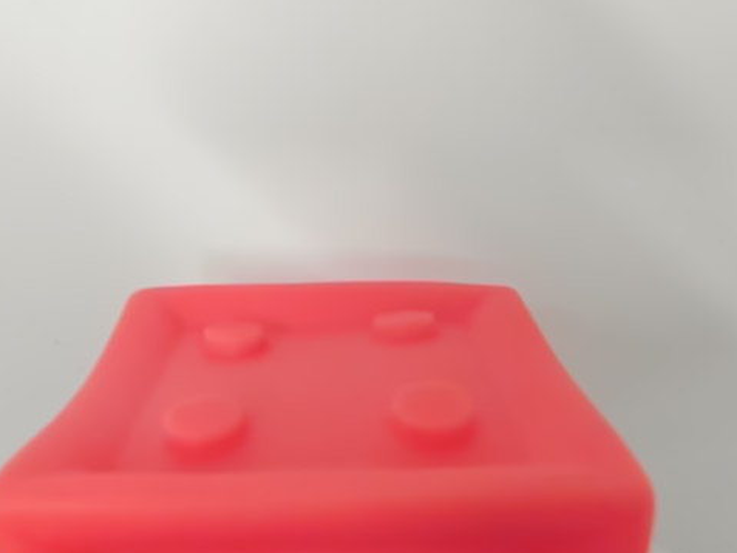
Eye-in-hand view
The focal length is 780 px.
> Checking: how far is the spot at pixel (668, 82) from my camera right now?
about 13.1 centimetres
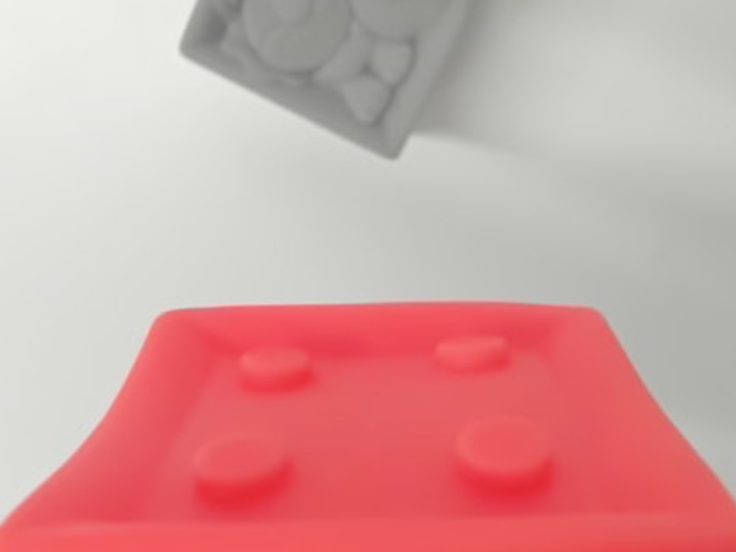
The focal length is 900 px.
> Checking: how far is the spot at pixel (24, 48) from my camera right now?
about 25.4 centimetres
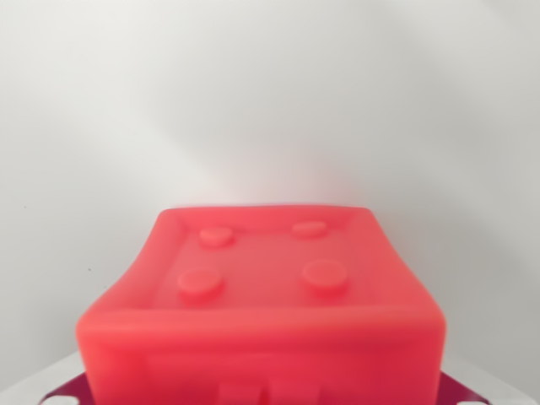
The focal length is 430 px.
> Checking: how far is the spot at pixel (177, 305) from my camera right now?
about 6.9 centimetres
